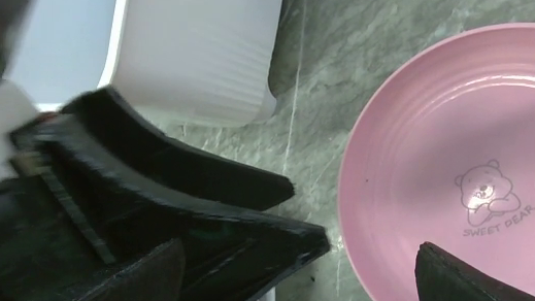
In the left-right direction, how far is the pink plate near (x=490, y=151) from the fingers, in centimetres? -> 12 right
Robot, how far forward along the gripper's axis is the pink plate from your fingertips, in centimetres? Number only. -> 11
